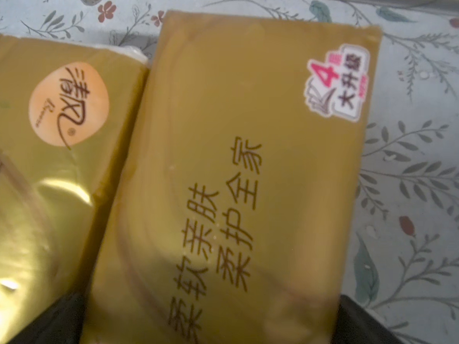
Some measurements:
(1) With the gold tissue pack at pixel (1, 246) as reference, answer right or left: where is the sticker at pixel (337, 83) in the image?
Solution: Right
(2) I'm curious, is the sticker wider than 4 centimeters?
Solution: No
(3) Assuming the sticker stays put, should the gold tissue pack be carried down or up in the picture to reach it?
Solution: Up
